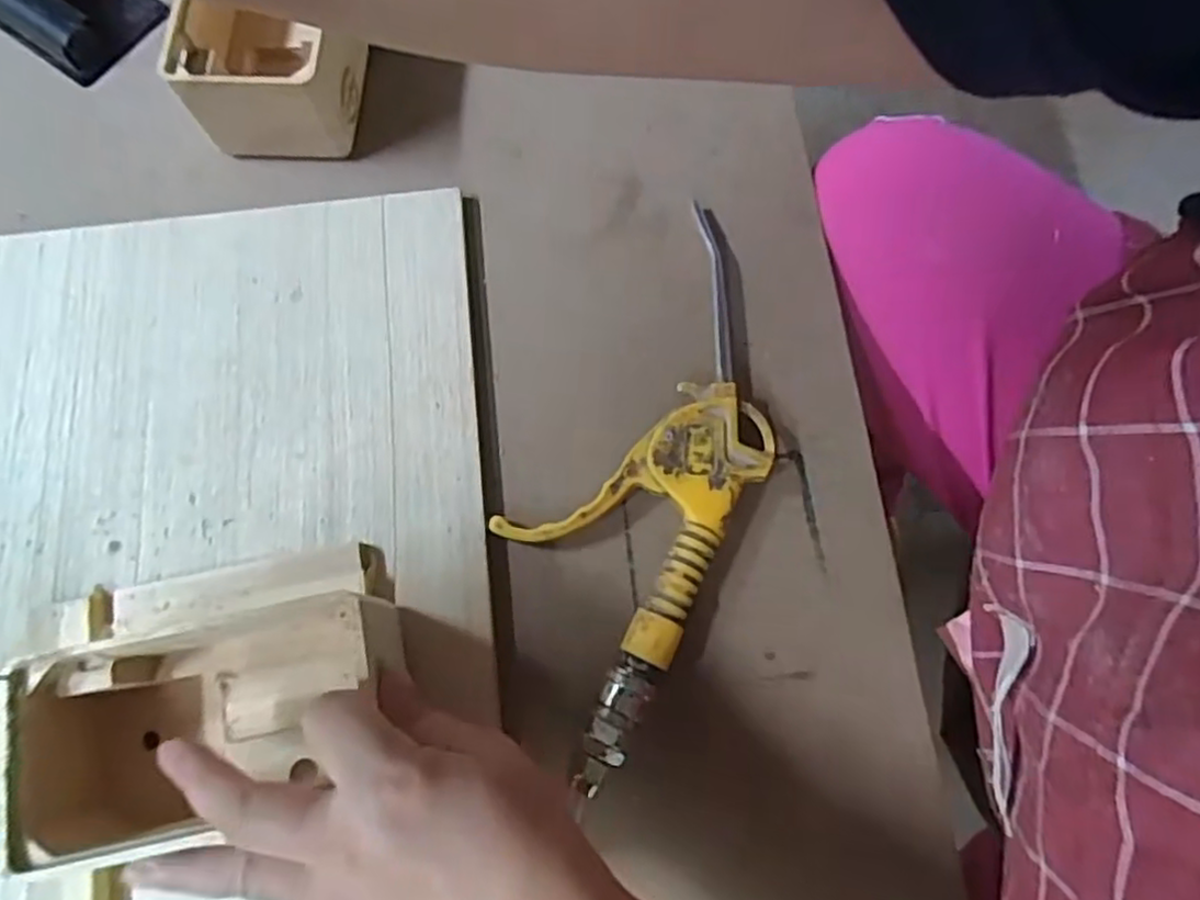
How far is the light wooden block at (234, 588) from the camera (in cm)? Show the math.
Edges: (112, 607), (386, 568)
Physical span: about 11.8 cm
Span in pixels = sqrt((386 - 112)^2 + (607 - 568)^2) = 277 px
Focal length: about 740 px
Depth = focal length * physical span / span in pixels = 740 * 11.8 / 277 = 31.5 cm
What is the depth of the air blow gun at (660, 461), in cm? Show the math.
Edges: (695, 202), (579, 816)
Physical span: about 27.7 cm
Span in pixels = sqrt((695 - 579)^2 + (816 - 202)^2) = 625 px
Depth = focal length * physical span / span in pixels = 740 * 27.7 / 625 = 32.8 cm
